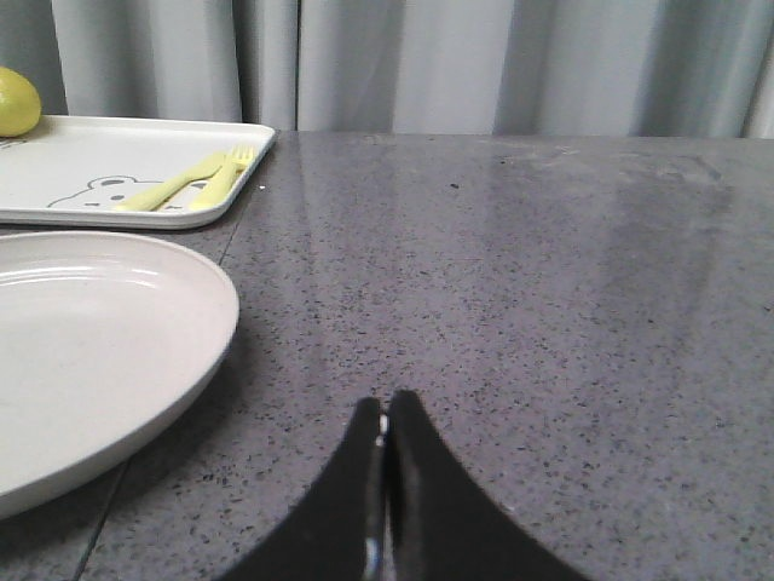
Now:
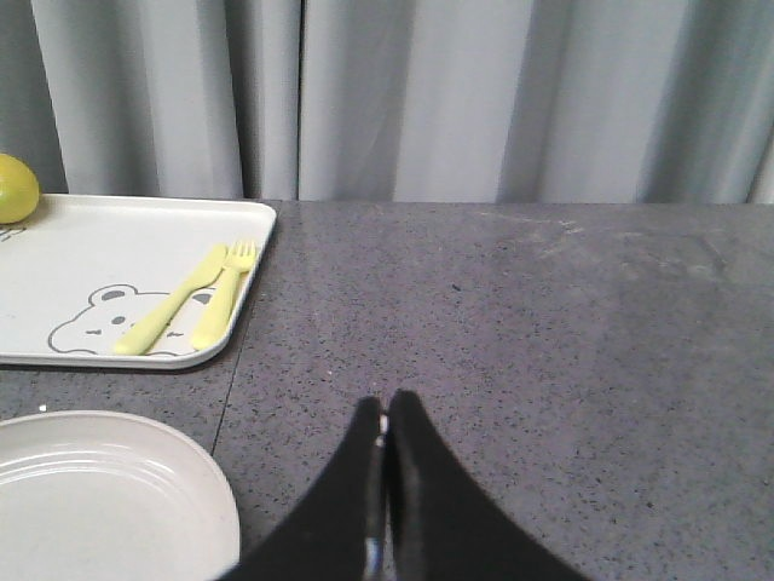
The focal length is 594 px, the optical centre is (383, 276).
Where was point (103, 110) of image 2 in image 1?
[105, 37]
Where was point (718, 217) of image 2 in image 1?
[713, 146]
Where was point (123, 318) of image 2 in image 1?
[122, 196]
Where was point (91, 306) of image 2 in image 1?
[90, 189]
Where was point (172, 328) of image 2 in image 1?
[170, 203]
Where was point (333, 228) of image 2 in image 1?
[331, 147]
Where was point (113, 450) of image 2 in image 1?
[110, 270]
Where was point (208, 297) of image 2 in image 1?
[206, 185]
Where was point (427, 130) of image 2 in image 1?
[424, 61]
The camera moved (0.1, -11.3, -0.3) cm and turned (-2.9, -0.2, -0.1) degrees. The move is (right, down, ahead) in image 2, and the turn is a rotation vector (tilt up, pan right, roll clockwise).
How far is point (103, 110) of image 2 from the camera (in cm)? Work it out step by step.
Match in image 1: (105, 37)
Lens distortion: small
Without the rotation = (105, 37) rotated by (2.9, 0.2, 0.1) degrees = (102, 1)
Disparity in y = 1 - 110 = -109 px
Pixels from centre = 1 - 276 = -275 px
Depth = (focal length * move down - pixels from centre * move ahead) / disparity = (594 * (-11.3) - (-275) * (-0.3)) / (-109) = (-6712.2 - 82.5) / (-109) = -6794.7 / (-109) = 62.3 cm
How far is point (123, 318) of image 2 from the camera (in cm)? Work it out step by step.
Match in image 1: (122, 196)
Lens distortion: small
Without the rotation = (122, 196) rotated by (2.9, 0.2, 0.1) degrees = (123, 165)
Disparity in y = 165 - 318 = -153 px
Pixels from centre = 165 - 276 = -111 px
Depth = (focal length * move down - pixels from centre * move ahead) / disparity = (594 * (-11.3) - (-111) * (-0.3)) / (-153) = (-6712.2 - 33.3) / (-153) = -6745.5 / (-153) = 44.1 cm
